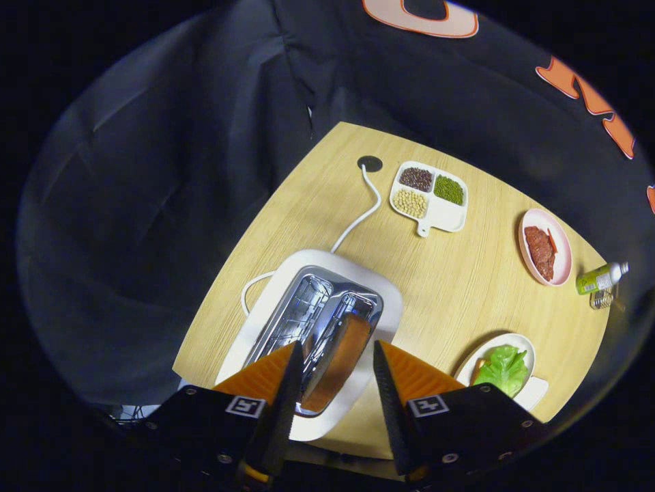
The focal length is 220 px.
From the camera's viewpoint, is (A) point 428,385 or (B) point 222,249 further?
(B) point 222,249

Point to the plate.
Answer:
(527, 347)

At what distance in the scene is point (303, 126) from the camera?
0.728m

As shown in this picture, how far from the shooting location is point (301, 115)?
68.2 cm

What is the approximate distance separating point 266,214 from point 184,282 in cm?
56.1

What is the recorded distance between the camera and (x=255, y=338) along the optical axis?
18.3 cm

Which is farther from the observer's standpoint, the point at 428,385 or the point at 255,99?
the point at 255,99

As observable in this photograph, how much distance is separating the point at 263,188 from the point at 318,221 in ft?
1.903

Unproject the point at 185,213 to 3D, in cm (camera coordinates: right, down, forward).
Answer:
(-48.3, -13.0, 64.3)

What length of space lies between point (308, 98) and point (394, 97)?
29.4 centimetres

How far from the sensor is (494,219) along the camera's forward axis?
0.387m

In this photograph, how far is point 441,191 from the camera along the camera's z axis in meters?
0.402

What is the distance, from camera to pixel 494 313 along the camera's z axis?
12.18 inches

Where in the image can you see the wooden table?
(442,288)

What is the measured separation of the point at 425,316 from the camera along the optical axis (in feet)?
1.063

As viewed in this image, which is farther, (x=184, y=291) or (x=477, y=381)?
(x=184, y=291)

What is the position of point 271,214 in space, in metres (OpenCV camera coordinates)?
(-0.110, -0.072, 0.430)

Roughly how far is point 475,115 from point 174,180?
34.90 inches

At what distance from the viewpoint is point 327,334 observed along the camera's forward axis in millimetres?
179
